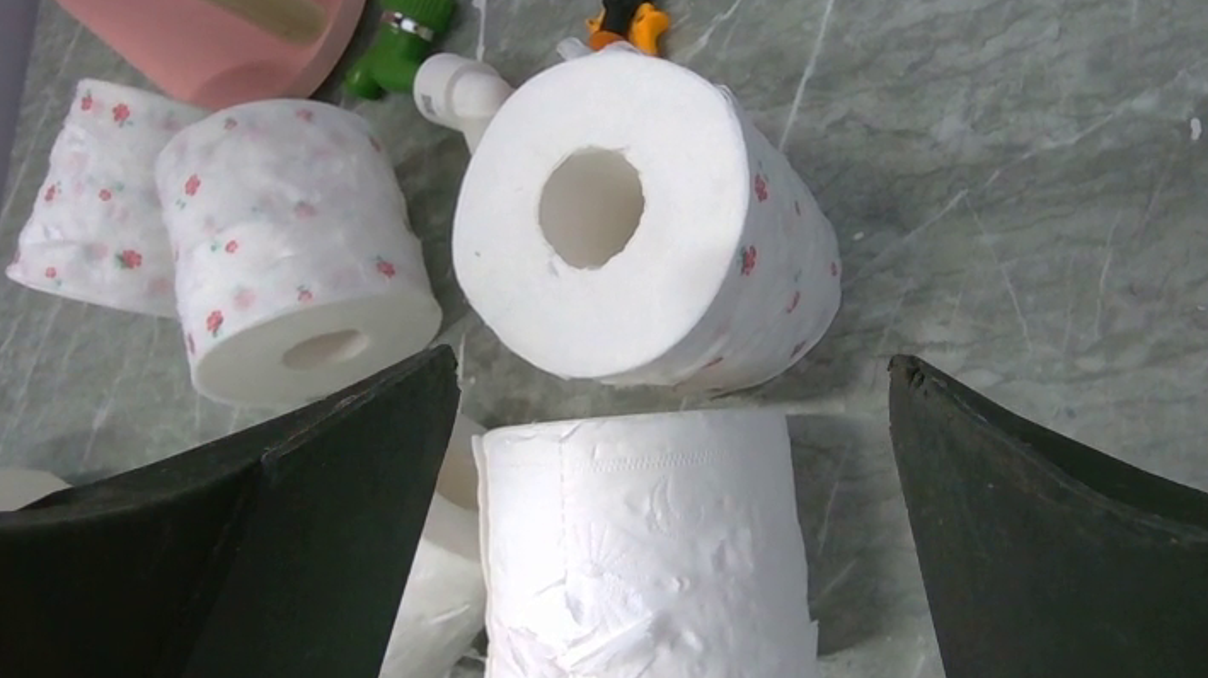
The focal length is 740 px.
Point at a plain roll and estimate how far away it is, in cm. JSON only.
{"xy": [643, 557], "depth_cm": 21.9}
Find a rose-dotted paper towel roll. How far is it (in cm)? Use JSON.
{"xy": [302, 285], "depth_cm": 31.6}
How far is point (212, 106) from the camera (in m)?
0.475
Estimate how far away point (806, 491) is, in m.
0.306
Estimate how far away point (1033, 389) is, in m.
0.279
